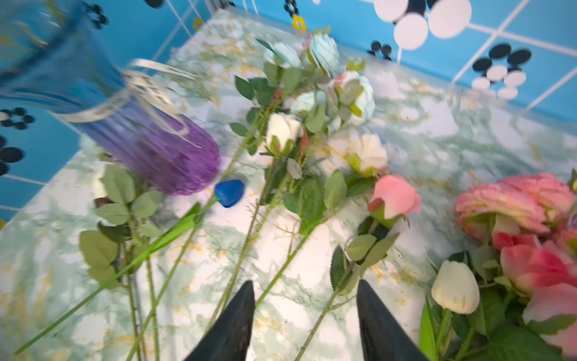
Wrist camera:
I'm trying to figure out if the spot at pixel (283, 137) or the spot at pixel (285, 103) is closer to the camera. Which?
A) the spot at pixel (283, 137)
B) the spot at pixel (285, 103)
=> A)
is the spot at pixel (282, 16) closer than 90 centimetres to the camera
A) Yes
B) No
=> A)
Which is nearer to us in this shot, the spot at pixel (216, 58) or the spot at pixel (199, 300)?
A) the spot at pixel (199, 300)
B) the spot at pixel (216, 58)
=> A)
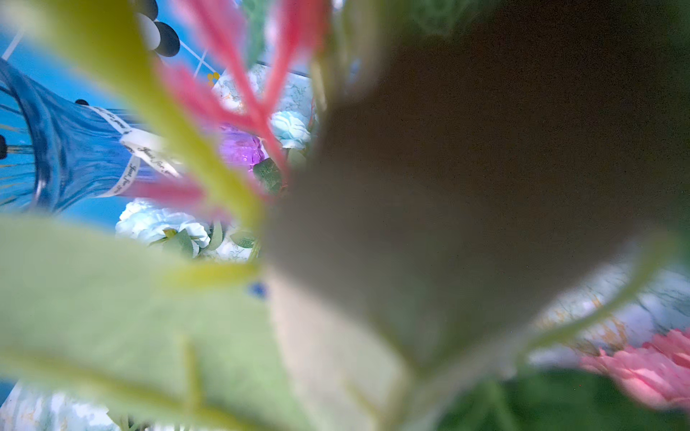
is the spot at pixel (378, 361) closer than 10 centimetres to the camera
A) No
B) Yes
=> B)
